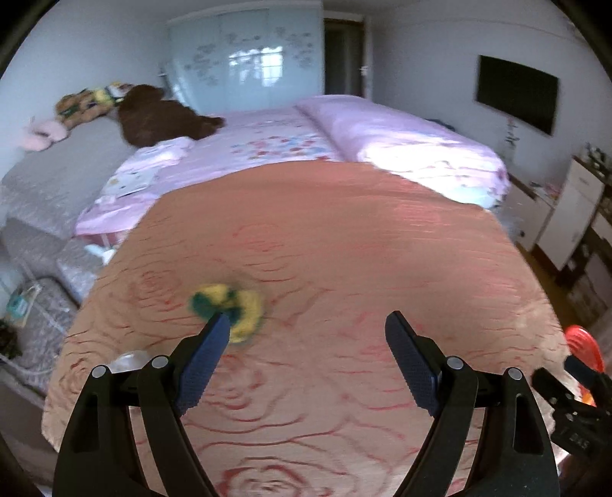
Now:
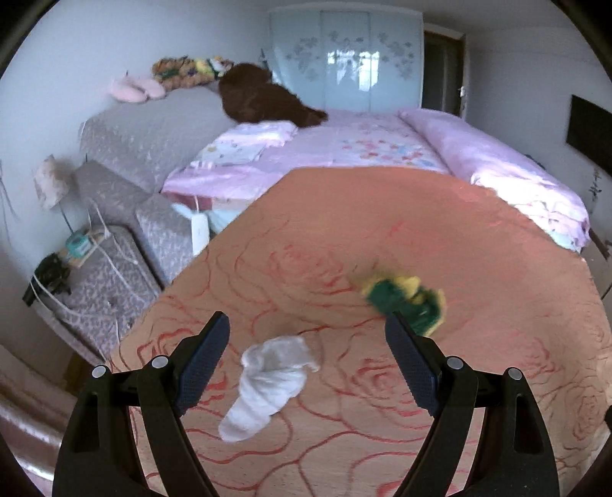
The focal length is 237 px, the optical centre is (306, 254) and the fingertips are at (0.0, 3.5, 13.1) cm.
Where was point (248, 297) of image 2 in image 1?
[116, 324]
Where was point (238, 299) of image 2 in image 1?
[110, 328]
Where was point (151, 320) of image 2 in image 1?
[63, 357]
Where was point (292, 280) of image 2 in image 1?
[143, 304]
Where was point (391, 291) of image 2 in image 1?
[199, 301]
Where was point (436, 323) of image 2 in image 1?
[238, 323]
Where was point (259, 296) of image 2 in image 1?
[123, 322]
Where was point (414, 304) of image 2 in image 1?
[226, 308]
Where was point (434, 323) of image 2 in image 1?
[236, 324]
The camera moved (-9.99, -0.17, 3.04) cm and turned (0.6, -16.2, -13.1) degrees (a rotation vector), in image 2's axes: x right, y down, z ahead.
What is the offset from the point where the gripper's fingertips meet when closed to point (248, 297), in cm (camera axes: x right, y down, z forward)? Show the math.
In image 1: (116, 324)
Lens distortion: too large to triangulate
Depth by eye: about 19.3 cm
Right of the camera = (x - centre x) * depth / focal length = (248 - 306) * 19.3 / 237 = -4.7 cm
Down from the camera = (y - centre y) * depth / focal length = (297 - 254) * 19.3 / 237 = 3.5 cm
From the fingertips = (right, down, depth) - fingertips = (-4.7, 3.5, 19.3) - (0.0, 3.5, 13.1) = (-4.7, 0.0, 6.2) cm
Is that point where the fingertips would close? no
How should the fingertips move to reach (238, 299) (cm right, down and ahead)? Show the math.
In image 1: (110, 328)
Lens distortion: too large to triangulate
Depth by eye: about 19.1 cm
Right of the camera: about -5.7 cm
Down from the camera: about 3.8 cm
From the fingertips = (right, down, depth) - fingertips = (-5.7, 3.8, 19.1) - (0.0, 3.5, 13.1) = (-5.7, 0.3, 6.0) cm
Is that point where the fingertips would close? no
